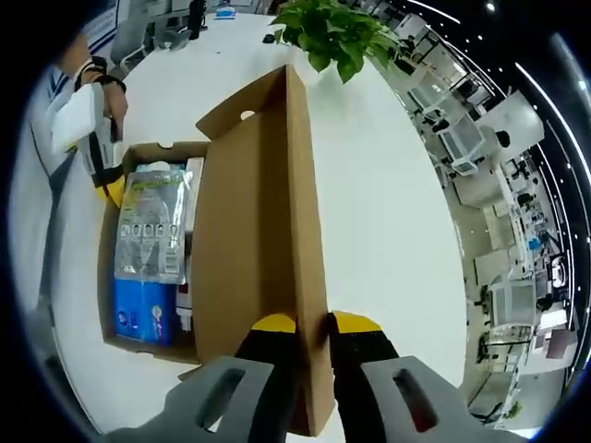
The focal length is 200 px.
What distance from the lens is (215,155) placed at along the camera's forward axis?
8.57 inches

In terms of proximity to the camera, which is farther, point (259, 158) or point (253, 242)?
point (259, 158)

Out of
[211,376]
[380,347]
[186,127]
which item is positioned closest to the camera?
[211,376]

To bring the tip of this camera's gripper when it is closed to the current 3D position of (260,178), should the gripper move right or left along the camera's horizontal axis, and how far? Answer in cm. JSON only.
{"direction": "left", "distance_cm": 5.4}

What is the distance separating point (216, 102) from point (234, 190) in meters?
0.32

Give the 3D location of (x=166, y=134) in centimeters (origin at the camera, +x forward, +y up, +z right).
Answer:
(24.5, 16.0, -24.9)

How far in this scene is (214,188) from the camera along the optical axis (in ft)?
0.64

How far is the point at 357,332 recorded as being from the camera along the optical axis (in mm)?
81

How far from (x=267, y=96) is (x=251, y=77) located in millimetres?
412

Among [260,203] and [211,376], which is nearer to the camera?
[211,376]

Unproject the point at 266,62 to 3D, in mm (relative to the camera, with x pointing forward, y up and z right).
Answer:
(512, 595, -156)

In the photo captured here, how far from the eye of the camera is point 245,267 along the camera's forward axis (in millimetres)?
148

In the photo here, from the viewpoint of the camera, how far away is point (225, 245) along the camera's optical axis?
16.4cm

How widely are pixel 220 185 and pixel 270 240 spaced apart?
100mm

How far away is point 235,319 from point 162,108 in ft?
1.24

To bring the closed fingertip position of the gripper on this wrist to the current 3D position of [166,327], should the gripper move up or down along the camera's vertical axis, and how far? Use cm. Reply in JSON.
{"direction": "down", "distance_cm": 7.1}

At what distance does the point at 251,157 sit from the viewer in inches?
7.12

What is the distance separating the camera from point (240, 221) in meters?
0.16

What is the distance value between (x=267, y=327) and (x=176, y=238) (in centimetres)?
18.5

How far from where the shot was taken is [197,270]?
0.595ft

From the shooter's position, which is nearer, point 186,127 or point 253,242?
point 253,242

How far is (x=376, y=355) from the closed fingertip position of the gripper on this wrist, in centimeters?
6.7

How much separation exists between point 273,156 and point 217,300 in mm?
142

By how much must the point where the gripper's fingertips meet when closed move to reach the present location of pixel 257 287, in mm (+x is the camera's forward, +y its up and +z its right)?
(11, 8, -51)

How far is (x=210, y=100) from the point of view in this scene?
326 mm

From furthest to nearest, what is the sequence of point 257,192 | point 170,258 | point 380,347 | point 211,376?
point 170,258 → point 257,192 → point 380,347 → point 211,376

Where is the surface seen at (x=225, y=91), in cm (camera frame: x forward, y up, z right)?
(36.2, 32.7, -20.4)
